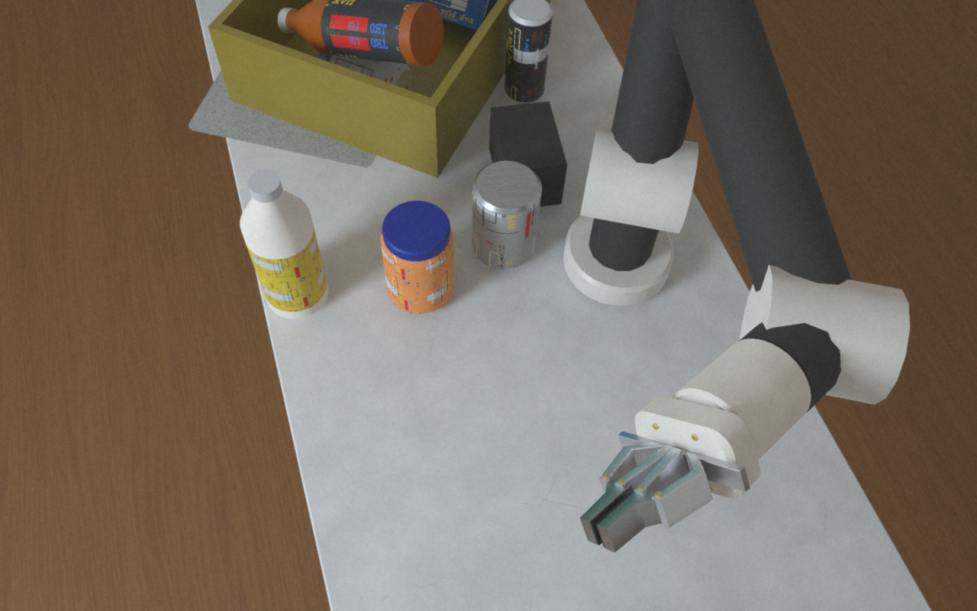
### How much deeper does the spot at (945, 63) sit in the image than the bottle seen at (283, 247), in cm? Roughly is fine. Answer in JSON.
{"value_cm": 147}

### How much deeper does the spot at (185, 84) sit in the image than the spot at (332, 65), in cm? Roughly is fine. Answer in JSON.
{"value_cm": 120}

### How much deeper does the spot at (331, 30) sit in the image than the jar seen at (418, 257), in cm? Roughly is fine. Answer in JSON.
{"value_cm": 14}

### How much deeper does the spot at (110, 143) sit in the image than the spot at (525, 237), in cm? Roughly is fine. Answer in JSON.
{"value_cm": 114}

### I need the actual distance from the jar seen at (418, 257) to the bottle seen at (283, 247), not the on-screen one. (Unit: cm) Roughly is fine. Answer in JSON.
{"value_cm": 13}

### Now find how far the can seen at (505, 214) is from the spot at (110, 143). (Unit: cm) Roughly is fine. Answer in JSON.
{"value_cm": 153}

